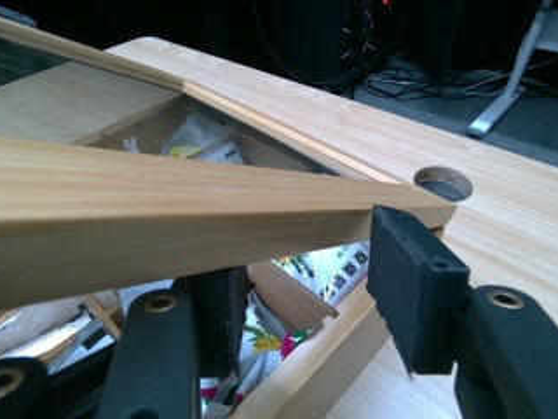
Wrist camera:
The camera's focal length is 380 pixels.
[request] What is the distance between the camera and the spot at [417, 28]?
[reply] 171.9cm
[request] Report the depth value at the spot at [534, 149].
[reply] 146.0cm
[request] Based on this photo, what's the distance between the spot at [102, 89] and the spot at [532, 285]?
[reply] 32.1cm
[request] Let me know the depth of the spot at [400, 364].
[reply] 21.9cm
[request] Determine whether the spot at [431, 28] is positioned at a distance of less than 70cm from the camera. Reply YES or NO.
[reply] NO
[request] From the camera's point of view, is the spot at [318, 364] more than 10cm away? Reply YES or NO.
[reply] YES
